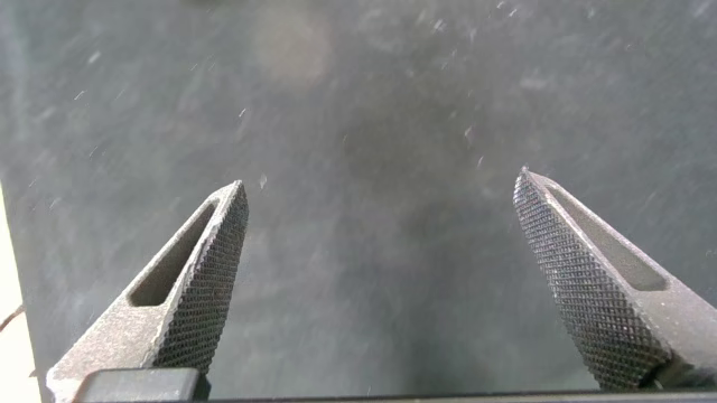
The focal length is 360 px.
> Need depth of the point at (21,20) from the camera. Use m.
0.331
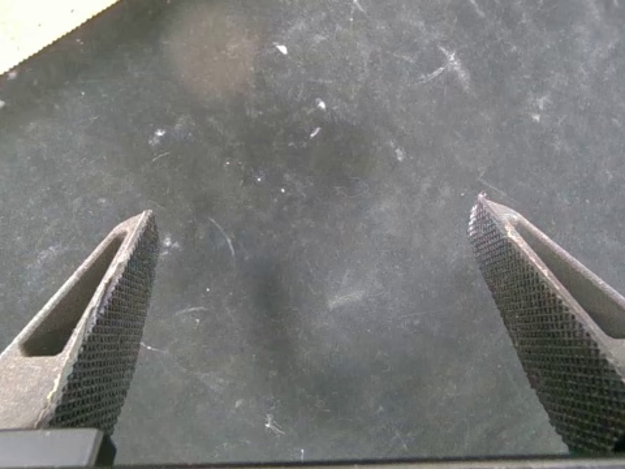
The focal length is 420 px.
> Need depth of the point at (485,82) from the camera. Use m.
0.244
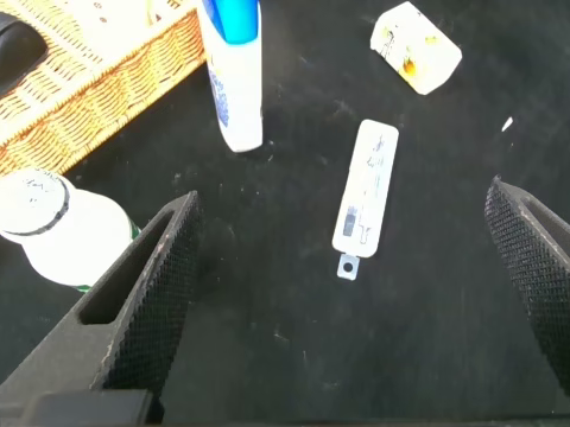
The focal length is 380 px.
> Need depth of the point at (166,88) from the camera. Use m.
0.357
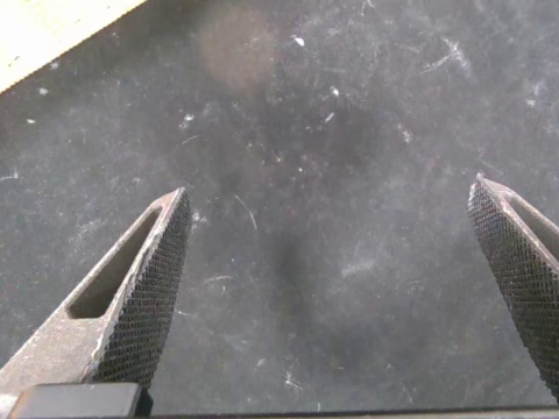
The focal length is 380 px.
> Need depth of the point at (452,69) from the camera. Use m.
0.224
